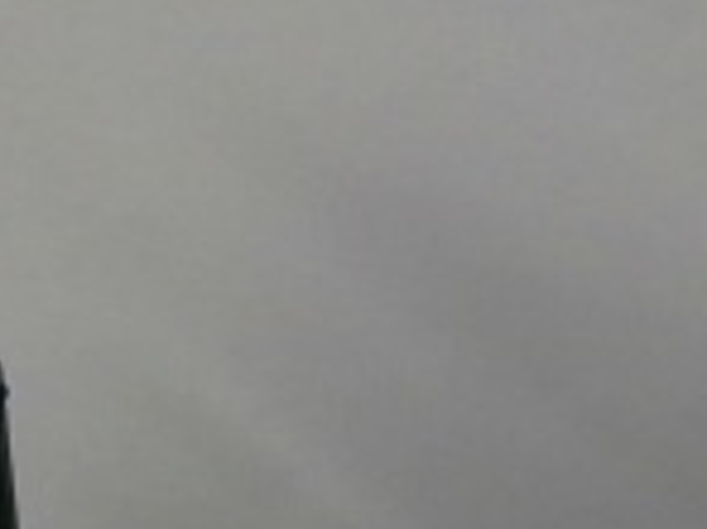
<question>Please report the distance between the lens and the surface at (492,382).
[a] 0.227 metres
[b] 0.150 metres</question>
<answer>b</answer>
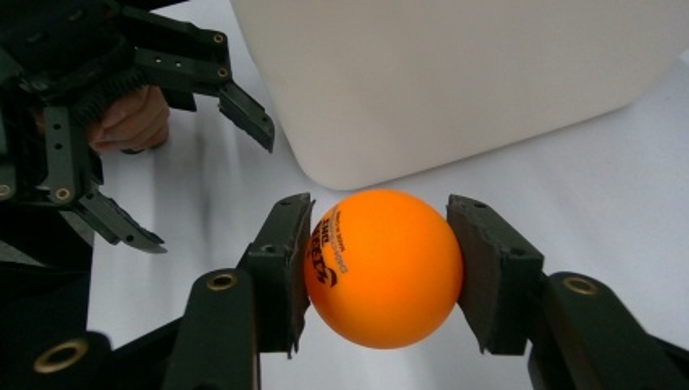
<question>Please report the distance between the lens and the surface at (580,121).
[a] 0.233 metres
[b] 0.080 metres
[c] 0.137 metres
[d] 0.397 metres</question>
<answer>a</answer>
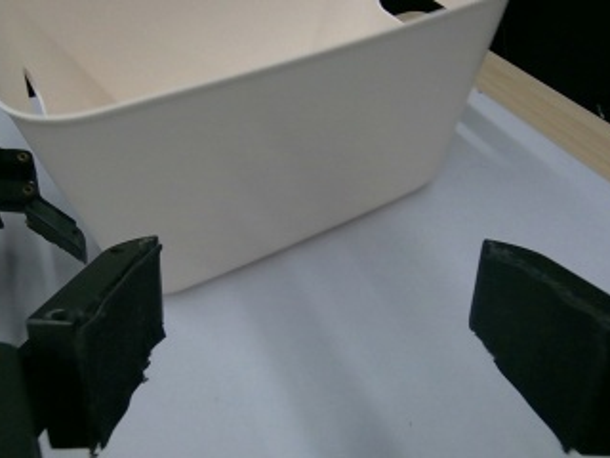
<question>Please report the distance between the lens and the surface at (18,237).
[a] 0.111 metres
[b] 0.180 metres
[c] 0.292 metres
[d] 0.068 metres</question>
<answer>c</answer>
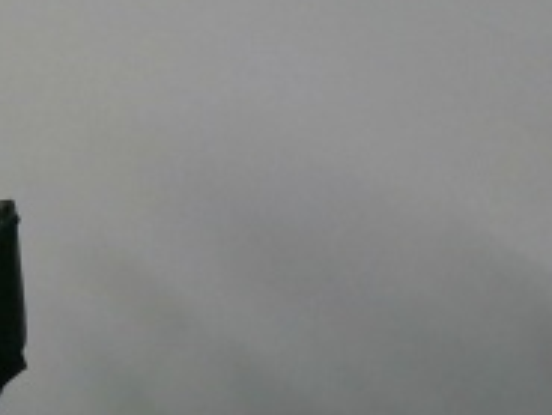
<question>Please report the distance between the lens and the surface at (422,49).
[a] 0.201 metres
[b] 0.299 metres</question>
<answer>a</answer>
